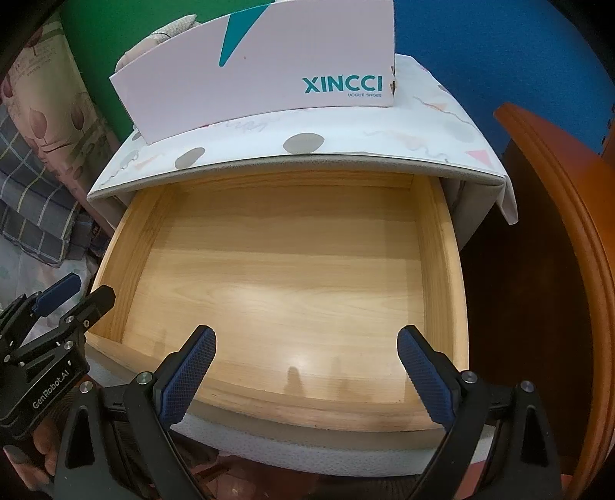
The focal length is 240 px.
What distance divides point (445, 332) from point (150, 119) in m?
0.372

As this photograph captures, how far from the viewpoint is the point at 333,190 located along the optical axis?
323 millimetres

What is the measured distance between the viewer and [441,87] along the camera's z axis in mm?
215

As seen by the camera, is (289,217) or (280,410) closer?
(280,410)

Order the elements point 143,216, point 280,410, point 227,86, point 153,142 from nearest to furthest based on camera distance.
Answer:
point 280,410 → point 227,86 → point 153,142 → point 143,216

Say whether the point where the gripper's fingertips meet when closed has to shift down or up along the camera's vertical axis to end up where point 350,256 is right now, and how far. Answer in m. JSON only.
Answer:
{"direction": "up", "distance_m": 0.041}

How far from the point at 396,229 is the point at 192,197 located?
1.065ft

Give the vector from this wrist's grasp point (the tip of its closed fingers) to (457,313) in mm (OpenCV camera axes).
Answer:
(116, 5, 27)

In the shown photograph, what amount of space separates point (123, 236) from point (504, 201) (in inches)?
17.71

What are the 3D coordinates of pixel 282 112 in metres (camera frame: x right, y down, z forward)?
(-0.024, -0.144, 0.198)

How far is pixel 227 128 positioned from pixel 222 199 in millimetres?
160

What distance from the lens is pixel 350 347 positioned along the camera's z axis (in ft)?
0.741

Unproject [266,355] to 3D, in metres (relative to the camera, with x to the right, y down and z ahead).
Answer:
(-0.042, 0.099, 0.232)

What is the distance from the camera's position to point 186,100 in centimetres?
18.2

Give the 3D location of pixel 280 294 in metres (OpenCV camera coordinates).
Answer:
(-0.030, 0.038, 0.263)

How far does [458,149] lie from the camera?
0.149 m

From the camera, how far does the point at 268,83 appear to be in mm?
172

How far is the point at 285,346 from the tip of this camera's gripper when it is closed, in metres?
0.120

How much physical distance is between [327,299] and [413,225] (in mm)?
145

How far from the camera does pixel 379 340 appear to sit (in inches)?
8.85

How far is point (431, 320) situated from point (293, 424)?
0.159 metres

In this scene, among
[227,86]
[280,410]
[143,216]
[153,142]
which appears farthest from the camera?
[143,216]

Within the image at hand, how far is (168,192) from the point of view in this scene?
1.142ft

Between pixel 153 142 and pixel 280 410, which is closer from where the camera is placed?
pixel 280 410

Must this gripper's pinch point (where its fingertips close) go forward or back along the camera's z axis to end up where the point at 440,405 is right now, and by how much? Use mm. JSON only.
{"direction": "back", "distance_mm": 69}

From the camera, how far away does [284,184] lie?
337 mm

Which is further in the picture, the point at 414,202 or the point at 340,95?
the point at 414,202
